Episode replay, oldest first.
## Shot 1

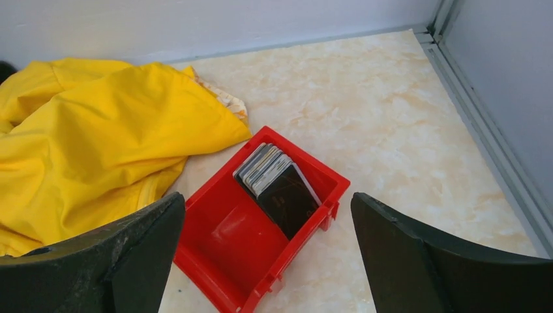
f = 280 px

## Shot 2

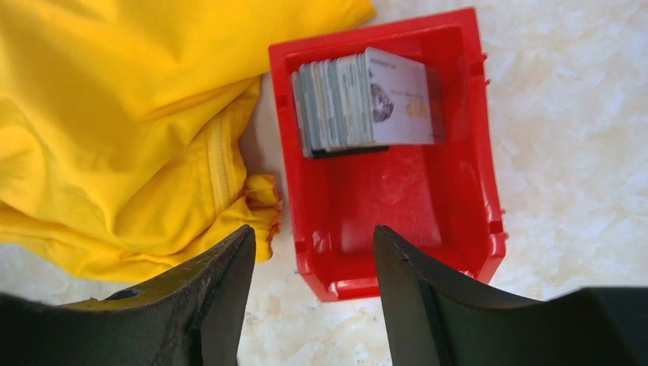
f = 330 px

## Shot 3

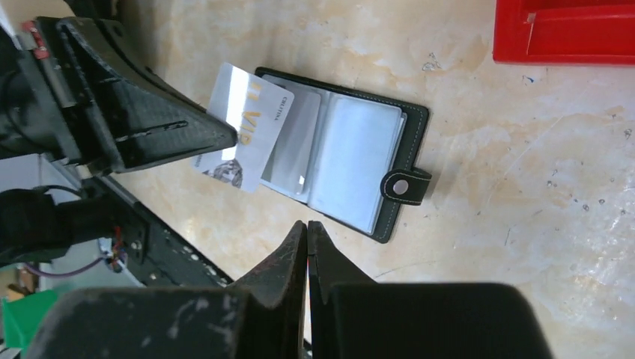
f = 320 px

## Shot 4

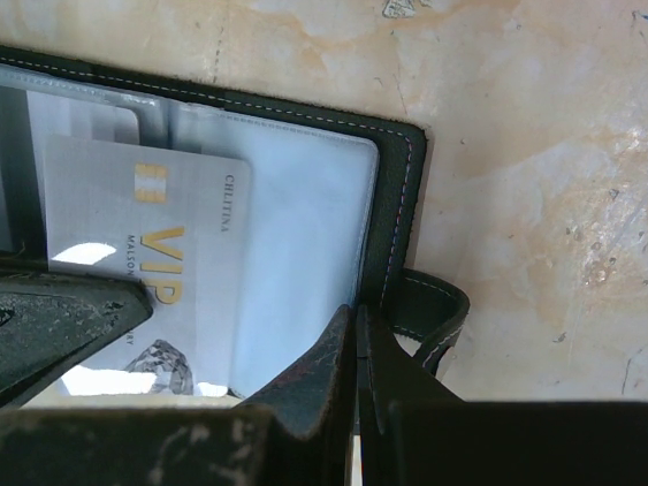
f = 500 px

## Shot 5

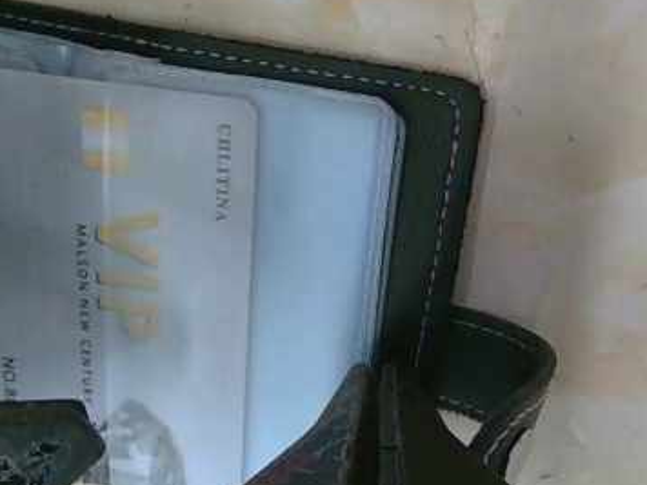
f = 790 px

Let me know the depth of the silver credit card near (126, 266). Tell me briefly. Roughly 0.153 m from the viewpoint.
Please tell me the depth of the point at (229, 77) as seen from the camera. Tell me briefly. 0.142 m from the camera.
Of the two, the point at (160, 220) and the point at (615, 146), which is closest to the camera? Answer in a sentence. The point at (615, 146) is nearer.
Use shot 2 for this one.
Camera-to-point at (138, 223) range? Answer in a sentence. It's roughly 0.222 m from the lens.
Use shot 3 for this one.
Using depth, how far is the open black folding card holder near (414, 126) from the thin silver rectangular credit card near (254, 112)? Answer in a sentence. It's about 0.112 m.
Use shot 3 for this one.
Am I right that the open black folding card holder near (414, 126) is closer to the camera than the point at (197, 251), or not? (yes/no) Yes.
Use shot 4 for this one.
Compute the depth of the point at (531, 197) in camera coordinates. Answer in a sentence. It's about 0.127 m away.
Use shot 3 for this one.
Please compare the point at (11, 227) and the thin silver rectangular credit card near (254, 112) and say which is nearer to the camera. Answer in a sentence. The thin silver rectangular credit card near (254, 112) is closest.
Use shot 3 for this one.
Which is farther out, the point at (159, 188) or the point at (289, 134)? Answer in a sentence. The more distant is the point at (159, 188).
